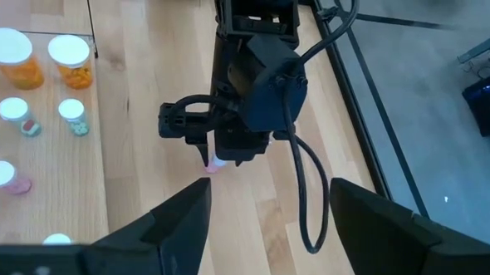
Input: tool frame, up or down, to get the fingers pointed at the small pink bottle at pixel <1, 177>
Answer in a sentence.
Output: In the tool frame, pointing straight at the small pink bottle at pixel <1, 177> requires the gripper to move down.
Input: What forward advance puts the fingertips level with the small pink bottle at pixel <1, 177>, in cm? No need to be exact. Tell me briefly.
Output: About 15 cm along the axis.
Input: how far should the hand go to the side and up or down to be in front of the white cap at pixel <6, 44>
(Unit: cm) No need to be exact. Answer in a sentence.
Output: Move 29 cm to the left and 6 cm up to align with the white cap at pixel <6, 44>.
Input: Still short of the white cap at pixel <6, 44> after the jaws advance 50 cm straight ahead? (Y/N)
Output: N
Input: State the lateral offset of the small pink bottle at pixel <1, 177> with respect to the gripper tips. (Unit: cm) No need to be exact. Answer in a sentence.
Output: That's 26 cm to the left.
